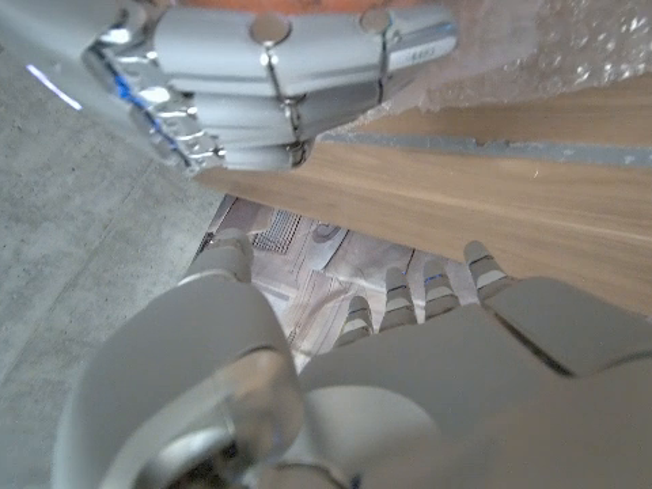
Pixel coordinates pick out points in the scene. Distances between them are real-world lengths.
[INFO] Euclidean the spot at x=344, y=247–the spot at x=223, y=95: 55 centimetres
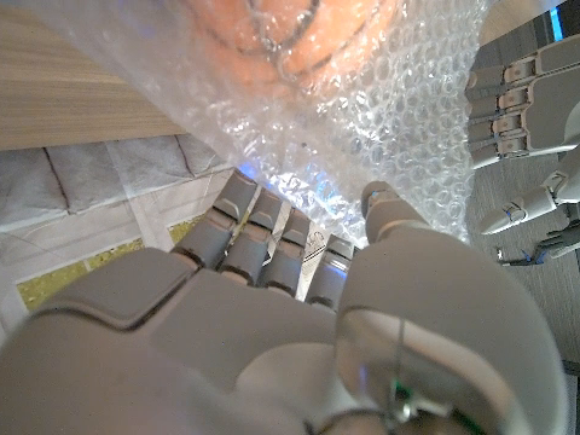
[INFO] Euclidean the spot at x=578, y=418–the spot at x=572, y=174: 188 centimetres
